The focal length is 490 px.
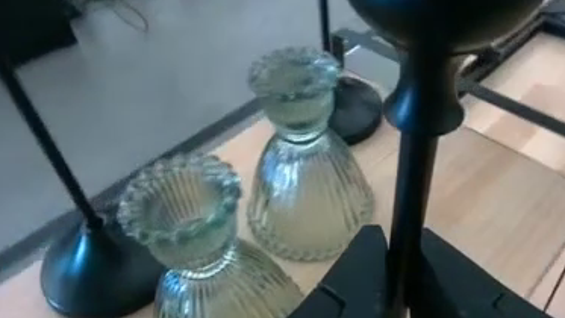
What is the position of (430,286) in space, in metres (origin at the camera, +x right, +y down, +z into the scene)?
(0.024, 0.021, 0.078)

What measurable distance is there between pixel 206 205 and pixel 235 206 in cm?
1.0

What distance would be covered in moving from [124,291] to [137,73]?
216.1 cm

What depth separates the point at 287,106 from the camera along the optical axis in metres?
0.21

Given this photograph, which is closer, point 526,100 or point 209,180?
point 209,180

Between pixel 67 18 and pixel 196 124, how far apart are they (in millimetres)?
962

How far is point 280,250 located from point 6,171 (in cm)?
191.9

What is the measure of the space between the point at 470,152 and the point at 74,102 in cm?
213.0

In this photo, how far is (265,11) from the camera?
8.461ft

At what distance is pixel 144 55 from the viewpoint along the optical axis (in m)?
2.38

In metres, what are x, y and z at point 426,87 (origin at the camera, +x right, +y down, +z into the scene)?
(0.022, -0.011, 0.072)

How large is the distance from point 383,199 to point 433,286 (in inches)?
7.84

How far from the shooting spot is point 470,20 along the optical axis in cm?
6.3

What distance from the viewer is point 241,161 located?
30.8 centimetres

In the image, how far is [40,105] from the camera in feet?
7.16

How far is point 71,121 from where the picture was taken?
2072 millimetres

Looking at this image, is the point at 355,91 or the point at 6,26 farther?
the point at 6,26

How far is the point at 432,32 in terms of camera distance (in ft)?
0.21

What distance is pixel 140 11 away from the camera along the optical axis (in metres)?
2.72

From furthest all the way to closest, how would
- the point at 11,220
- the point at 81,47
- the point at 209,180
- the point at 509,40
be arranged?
the point at 81,47, the point at 11,220, the point at 509,40, the point at 209,180

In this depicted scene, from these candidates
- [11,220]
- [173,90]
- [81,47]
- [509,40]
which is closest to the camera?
[509,40]

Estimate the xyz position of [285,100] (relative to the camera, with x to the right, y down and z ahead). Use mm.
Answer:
(2, -24, 209)

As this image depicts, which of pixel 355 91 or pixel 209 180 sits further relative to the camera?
pixel 355 91
